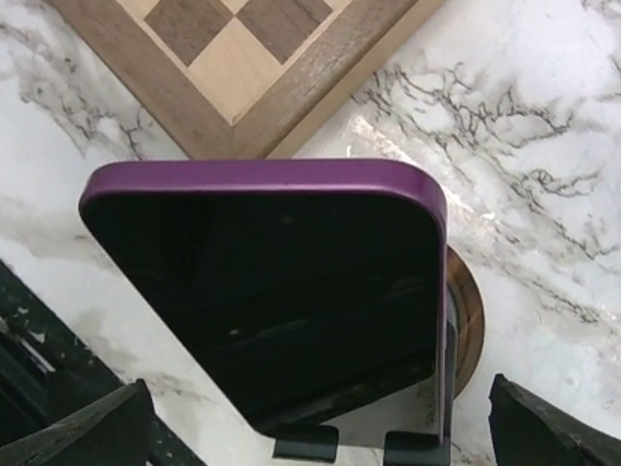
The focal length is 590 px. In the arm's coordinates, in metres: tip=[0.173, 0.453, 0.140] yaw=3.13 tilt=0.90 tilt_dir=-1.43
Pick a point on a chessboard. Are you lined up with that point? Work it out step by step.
Chessboard: at (240, 49)
Spot straight below the gripper: (337, 388)
Gap right in the image ≈ -0.054 m
Gap up in the image ≈ 0.136 m
Image right, in the arm's axes = (cos(yaw), sin(yaw)) = (cos(3.13), sin(3.13)) = (-1.000, 0.012)
Image up, in the arm's axes = (-sin(yaw), cos(yaw)) = (-0.012, -1.000)
Move = gap right × image right + gap up × image up = -0.054 × (-1.000, 0.012) + 0.136 × (-0.012, -1.000) = (0.052, -0.137) m
New position = tip + move = (0.173, 0.453) + (0.052, -0.137) = (0.225, 0.316) m
Distance to move = √(0.052² + (-0.137)²) = 0.147 m
Lined up (within 0.02 m)? 0.147 ≥ 0.02, so no
